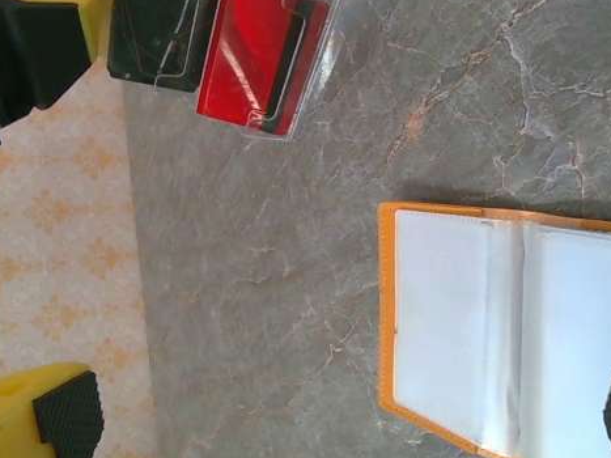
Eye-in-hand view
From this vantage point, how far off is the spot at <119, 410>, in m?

0.72

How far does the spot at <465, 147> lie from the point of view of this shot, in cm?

21

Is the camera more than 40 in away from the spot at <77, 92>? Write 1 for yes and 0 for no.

0

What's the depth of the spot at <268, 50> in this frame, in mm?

291

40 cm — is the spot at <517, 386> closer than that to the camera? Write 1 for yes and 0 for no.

1

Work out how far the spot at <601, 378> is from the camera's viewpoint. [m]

0.16

